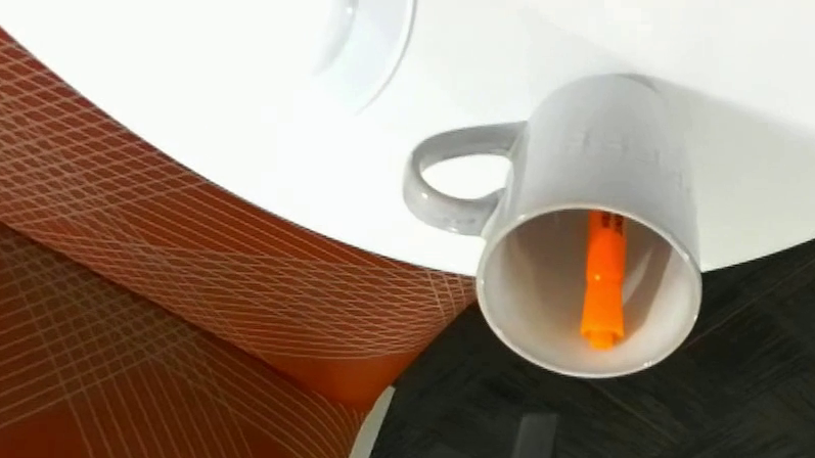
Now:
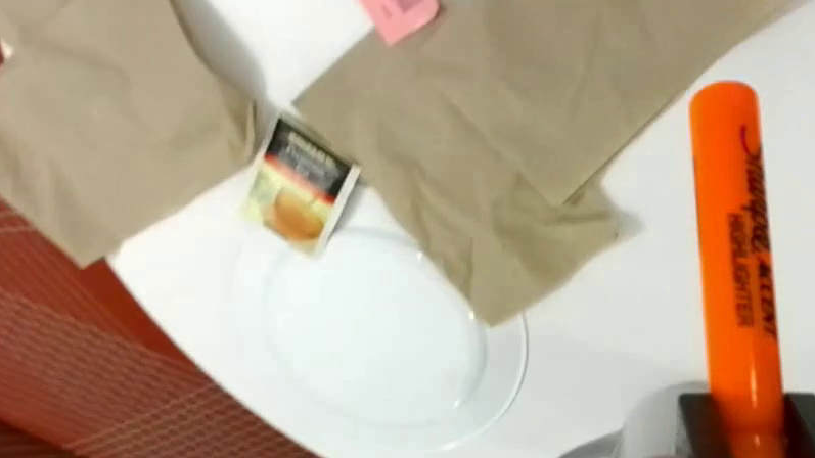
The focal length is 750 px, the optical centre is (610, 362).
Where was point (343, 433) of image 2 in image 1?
[147, 83]
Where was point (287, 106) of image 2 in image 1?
out of view
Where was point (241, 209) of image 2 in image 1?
out of view
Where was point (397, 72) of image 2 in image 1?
out of view
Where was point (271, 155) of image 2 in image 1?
out of view
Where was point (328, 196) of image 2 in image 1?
out of view
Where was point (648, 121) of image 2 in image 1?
out of view
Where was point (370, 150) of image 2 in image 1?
out of view
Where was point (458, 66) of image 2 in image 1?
out of view
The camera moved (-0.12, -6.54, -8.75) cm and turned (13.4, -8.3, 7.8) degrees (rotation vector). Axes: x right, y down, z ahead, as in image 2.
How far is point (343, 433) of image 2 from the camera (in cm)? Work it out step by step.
In image 1: (147, 83)
Lens distortion: small
Without the rotation = (147, 83) rotated by (-13.4, 8.3, -7.8) degrees = (284, 332)
Shift in y = 332 - 433 = -101 px
Pixels from centre = 332 - 362 = -30 px
Depth = (focal length * move down - pixels from centre * move ahead) / shift = (750 * (-6.54) - (-30) * (-8.75)) / (-101) = (-4905 - 262.5) / (-101) = -5167.5 / (-101) = 51.2 cm
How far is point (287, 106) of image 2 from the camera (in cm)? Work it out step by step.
In image 1: out of view, so can't triangulate
Depth ~ 40.0 cm
